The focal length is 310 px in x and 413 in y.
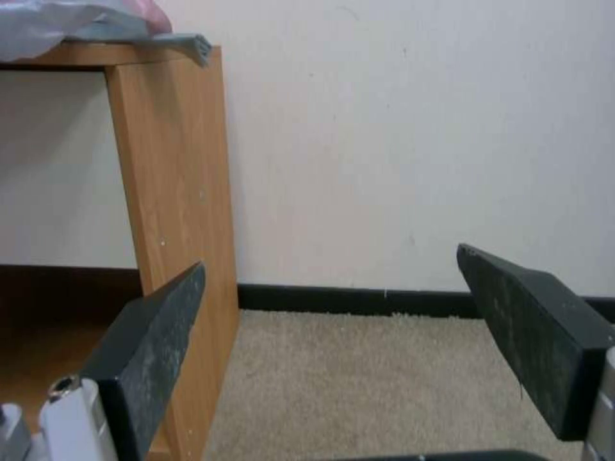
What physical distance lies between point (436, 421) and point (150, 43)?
61.0 cm

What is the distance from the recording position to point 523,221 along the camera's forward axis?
28.54 inches

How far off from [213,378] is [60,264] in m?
0.281

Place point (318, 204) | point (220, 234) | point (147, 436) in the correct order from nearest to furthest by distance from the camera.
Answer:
point (147, 436) → point (220, 234) → point (318, 204)

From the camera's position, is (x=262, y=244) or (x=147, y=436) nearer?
(x=147, y=436)

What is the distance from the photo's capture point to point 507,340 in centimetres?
9.7

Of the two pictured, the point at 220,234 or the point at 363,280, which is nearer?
the point at 220,234

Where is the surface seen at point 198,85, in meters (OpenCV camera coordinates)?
(-0.163, -0.163, 0.462)

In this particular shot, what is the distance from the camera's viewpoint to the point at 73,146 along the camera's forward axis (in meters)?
0.303

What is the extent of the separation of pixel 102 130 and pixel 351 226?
52.9cm

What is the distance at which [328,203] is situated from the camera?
2.334 ft

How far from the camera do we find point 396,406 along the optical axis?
58.2cm

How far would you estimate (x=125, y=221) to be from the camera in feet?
1.094

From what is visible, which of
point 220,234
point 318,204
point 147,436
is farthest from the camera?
point 318,204

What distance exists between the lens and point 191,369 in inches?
18.00

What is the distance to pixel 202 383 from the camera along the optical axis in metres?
0.497

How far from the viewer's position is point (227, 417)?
547mm

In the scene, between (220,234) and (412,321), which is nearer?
(220,234)

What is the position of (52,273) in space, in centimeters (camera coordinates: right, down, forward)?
(-55.7, 6.8, 67.3)

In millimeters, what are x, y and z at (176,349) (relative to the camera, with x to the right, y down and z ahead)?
(-43, 29, 102)

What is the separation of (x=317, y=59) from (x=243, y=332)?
465mm

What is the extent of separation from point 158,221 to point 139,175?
0.168 ft

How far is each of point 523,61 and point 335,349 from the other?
581 millimetres
